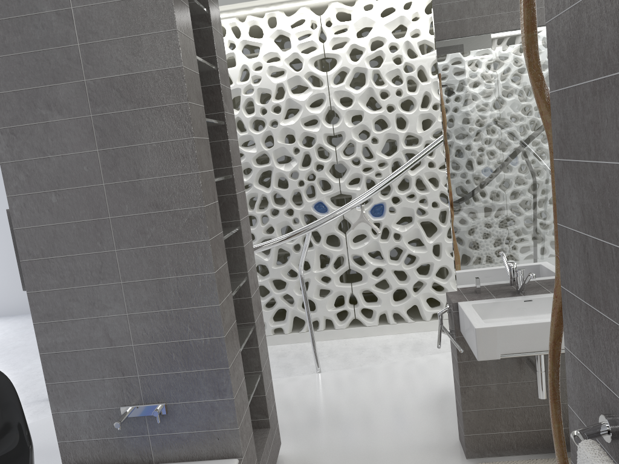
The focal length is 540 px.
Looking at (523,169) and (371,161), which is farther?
(371,161)

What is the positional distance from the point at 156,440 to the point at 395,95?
3608 millimetres

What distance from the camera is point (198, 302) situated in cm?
215

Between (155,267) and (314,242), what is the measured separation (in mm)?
3036

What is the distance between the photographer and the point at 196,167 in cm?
207

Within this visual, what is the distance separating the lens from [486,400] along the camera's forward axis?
2734mm

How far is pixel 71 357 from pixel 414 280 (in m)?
3.47

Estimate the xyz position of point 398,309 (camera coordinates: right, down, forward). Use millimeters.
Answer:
(848, 744, 5132)

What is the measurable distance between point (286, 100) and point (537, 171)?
2.77m

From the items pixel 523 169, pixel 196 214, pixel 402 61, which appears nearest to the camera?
pixel 196 214

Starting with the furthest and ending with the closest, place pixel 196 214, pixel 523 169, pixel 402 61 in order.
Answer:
pixel 402 61 > pixel 523 169 > pixel 196 214

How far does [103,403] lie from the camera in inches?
88.8

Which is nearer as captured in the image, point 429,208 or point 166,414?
point 166,414

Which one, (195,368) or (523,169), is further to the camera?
(523,169)

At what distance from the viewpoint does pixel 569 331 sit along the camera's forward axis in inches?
43.6

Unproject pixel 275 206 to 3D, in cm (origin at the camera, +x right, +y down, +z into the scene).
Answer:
(-32, -24, 508)

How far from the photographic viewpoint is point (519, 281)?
2676mm

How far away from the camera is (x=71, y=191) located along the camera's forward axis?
2124 mm

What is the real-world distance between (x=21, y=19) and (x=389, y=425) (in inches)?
110

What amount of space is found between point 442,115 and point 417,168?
91.1 inches

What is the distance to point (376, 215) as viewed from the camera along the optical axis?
5.04 meters

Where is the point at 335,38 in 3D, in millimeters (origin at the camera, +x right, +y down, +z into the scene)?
(230, -1735, 4800)

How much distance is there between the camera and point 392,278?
5.09 m
